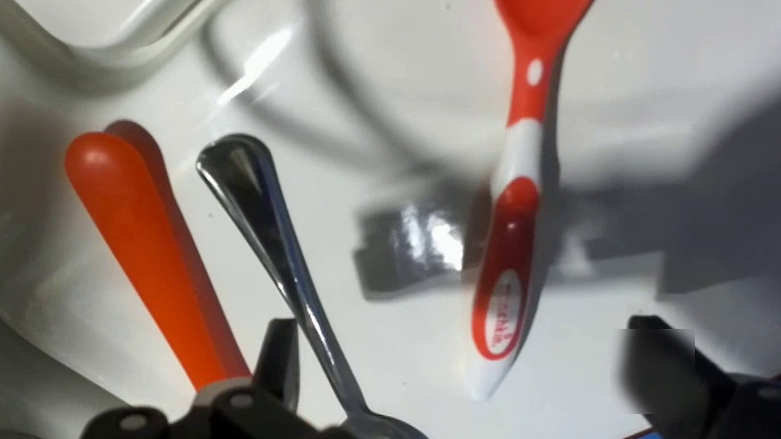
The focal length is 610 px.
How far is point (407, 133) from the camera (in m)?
0.164
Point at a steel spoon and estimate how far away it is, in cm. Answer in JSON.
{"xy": [306, 306], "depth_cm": 20.3}
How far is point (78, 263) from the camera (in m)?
0.197
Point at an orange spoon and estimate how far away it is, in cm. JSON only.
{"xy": [155, 260], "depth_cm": 18.7}
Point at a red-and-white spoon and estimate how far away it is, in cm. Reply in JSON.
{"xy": [519, 157], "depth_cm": 16.5}
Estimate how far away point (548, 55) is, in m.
0.146
